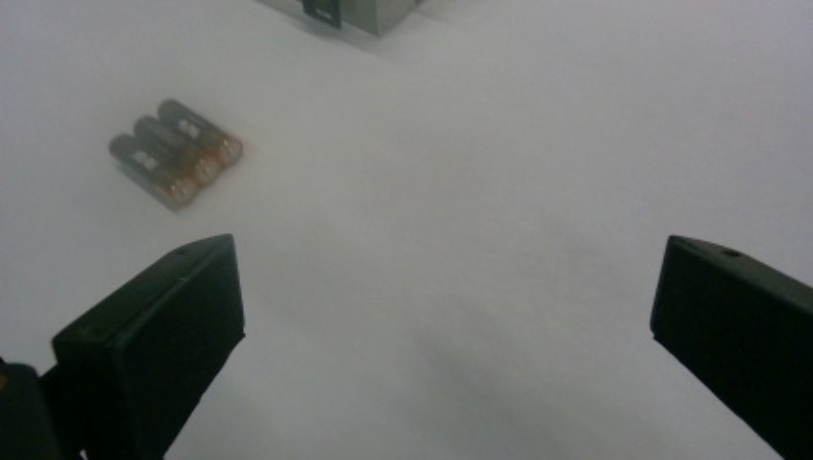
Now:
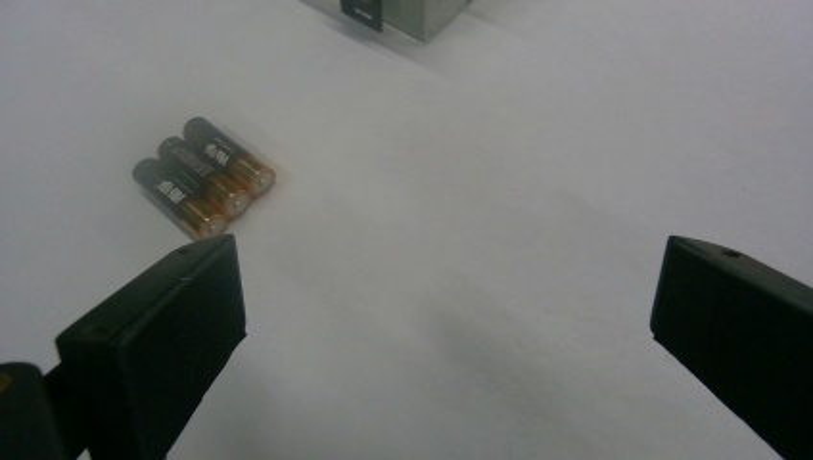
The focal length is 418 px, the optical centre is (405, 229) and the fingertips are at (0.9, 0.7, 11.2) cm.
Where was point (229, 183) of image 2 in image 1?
[199, 152]
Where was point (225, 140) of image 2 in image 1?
[196, 117]
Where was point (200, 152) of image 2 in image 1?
[173, 128]
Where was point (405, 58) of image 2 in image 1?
[362, 51]
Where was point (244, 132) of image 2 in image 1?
[213, 112]
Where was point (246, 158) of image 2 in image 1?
[215, 131]
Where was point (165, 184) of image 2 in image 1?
[140, 154]
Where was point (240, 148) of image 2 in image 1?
[210, 123]
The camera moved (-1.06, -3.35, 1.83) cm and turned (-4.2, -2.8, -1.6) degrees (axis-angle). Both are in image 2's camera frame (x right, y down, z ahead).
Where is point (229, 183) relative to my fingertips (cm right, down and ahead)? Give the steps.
Match in image 1: (199, 152)
Lens distortion: small
With the camera's turn undone = (199, 152) rotated by (4.2, 2.8, 1.6) degrees = (223, 116)
Parallax in y = 116 - 183 = -67 px
Pixels from centre = 116 - 229 = -113 px
Depth = (focal length × move down - pixels from centre × move ahead) / parallax = (418 × (-3.35) - (-113) × 1.83) / (-67) = (-1400.3 - (-206.79)) / (-67) = -1193.51 / (-67) = 17.8 cm
Right of the camera = (x - centre x) × depth / focal length = (229 - 405) × 17.8 / 418 = -7.5 cm
Down from the camera = (y - centre y) × depth / focal length = (183 - 229) × 17.8 / 418 = -2.0 cm
From the fingertips = (right, down, depth) - fingertips = (-7.5, -2.0, 17.8) - (0.9, 0.7, 11.2) = (-8.4, -2.7, 6.6) cm
Would the fingertips close on that exact spot? no
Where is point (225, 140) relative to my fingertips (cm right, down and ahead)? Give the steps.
Match in image 1: (196, 117)
Lens distortion: small
With the camera's turn undone = (196, 117) rotated by (4.2, 2.8, 1.6) degrees = (220, 81)
Parallax in y = 81 - 140 = -59 px
Pixels from centre = 81 - 229 = -148 px
Depth = (focal length × move down - pixels from centre × move ahead) / parallax = (418 × (-3.35) - (-148) × 1.83) / (-59) = (-1400.3 - (-270.84)) / (-59) = -1129.46 / (-59) = 19.1 cm
Right of the camera = (x - centre x) × depth / focal length = (225 - 405) × 19.1 / 418 = -8.2 cm
Down from the camera = (y - centre y) × depth / focal length = (140 - 229) × 19.1 / 418 = -4.1 cm
From the fingertips = (right, down, depth) - fingertips = (-8.2, -4.1, 19.1) - (0.9, 0.7, 11.2) = (-9.1, -4.8, 7.9) cm
Would the fingertips close on that exact spot? no
